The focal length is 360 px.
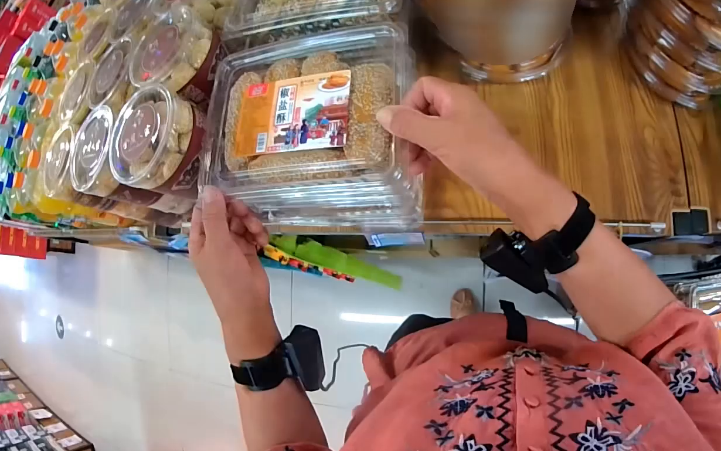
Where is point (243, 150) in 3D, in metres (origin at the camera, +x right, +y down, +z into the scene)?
(-0.118, -0.075, 0.344)

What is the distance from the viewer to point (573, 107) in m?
0.50

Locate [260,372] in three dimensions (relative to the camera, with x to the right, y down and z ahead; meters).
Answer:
(-0.107, 0.149, 0.342)

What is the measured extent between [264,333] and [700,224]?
695 millimetres

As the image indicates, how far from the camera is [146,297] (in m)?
1.68

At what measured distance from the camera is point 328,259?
0.80 metres

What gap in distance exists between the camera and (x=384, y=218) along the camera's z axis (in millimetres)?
533

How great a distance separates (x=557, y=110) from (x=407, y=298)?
0.95 metres

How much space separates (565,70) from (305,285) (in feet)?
4.11

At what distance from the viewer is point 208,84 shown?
1.298 ft

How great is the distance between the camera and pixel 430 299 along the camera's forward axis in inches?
52.44

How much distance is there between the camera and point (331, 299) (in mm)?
1470

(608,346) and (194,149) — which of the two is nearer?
(608,346)

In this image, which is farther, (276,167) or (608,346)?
(276,167)

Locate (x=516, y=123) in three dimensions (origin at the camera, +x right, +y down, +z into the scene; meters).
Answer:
(0.247, -0.170, 0.530)

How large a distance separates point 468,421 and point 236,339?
0.773ft

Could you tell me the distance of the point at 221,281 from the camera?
32.9 centimetres

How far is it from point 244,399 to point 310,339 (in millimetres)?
104

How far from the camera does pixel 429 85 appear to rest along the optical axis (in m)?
0.29

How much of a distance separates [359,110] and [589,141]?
0.41 metres
